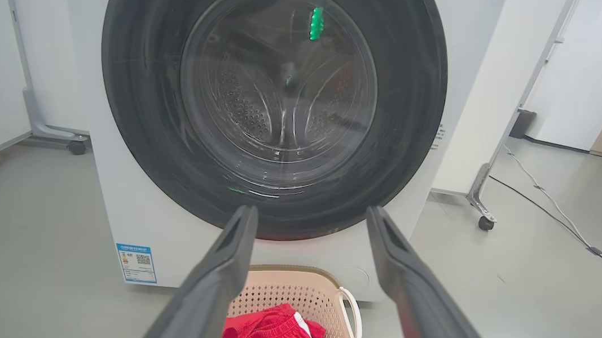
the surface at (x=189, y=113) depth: 439 millimeters.
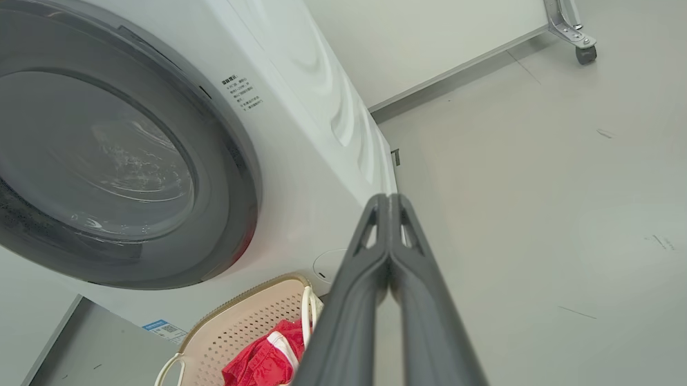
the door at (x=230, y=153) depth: 422 millimeters.
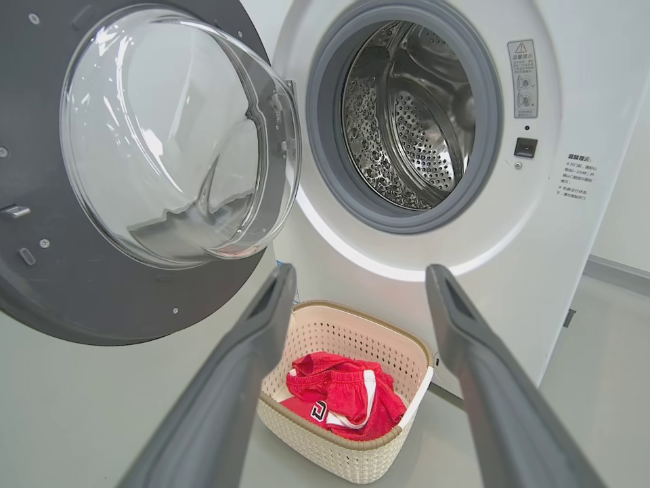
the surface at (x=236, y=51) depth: 377 millimeters.
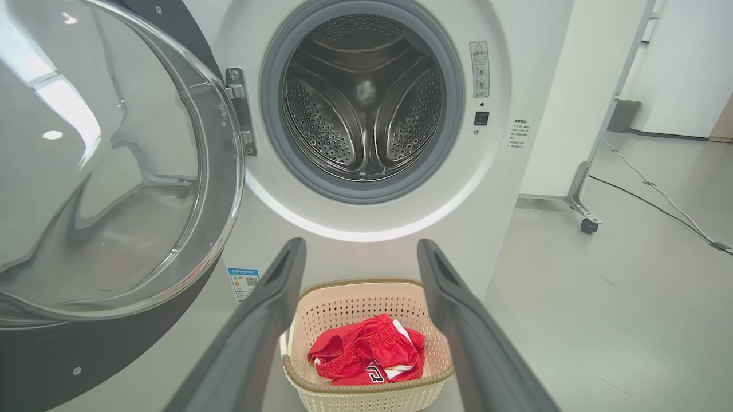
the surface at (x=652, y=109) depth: 2344 millimeters.
